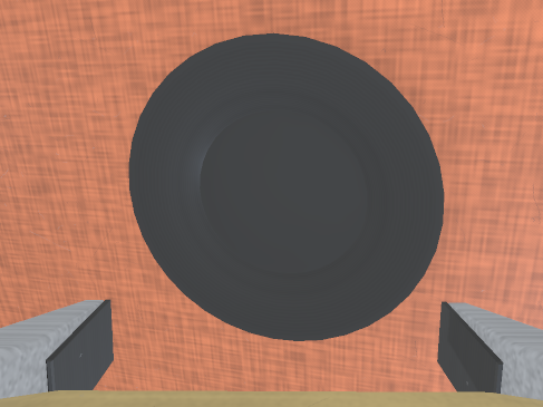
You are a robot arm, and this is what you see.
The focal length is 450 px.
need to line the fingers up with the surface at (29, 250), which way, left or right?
That's left.
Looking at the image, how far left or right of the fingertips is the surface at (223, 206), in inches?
Approximately 1.1 inches left.
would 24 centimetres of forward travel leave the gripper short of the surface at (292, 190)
No.
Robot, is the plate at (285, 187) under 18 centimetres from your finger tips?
Yes.
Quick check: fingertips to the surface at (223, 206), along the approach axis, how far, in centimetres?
About 11.6 centimetres.
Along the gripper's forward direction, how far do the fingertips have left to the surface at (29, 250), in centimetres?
16.3 centimetres along the approach axis.
